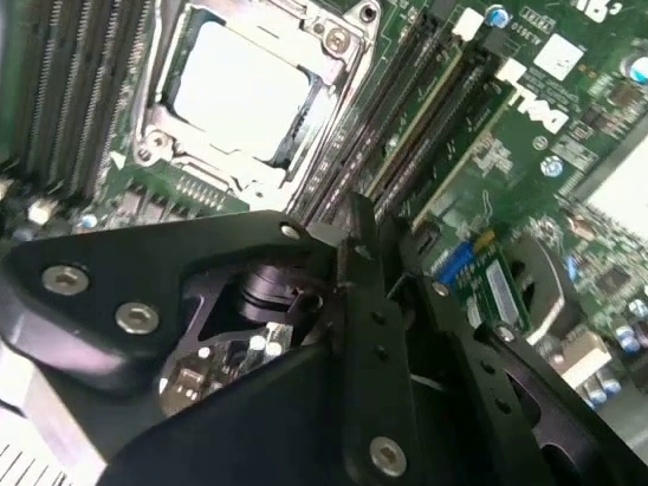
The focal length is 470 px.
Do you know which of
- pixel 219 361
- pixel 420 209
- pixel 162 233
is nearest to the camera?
pixel 162 233

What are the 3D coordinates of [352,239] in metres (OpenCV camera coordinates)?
(0.008, -0.001, 0.129)

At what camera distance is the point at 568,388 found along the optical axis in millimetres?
104

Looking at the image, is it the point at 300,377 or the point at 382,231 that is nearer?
the point at 300,377

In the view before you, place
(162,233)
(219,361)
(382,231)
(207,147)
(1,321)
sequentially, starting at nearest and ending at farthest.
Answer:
(1,321) < (162,233) < (382,231) < (207,147) < (219,361)

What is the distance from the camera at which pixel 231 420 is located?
6.5 cm

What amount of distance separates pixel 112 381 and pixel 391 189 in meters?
0.149

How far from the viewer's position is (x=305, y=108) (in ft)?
0.591

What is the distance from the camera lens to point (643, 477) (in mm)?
84

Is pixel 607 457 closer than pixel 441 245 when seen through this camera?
Yes

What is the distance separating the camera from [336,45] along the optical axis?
16.8 cm

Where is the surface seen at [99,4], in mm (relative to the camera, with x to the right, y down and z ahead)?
(-81, -87, 173)

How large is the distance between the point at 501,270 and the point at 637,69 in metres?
0.086

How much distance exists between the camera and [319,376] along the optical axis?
0.080 m

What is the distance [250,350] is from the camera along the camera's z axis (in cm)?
25.5

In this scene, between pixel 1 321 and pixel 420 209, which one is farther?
pixel 420 209

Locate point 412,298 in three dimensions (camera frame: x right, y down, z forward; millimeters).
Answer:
(23, 15, 121)

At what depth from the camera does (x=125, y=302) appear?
73 mm

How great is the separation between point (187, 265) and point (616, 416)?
0.247m

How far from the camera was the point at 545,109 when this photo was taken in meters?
0.175

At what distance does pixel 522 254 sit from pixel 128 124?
16.6 centimetres

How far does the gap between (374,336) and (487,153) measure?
0.414ft

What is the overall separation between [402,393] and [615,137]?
15.7cm
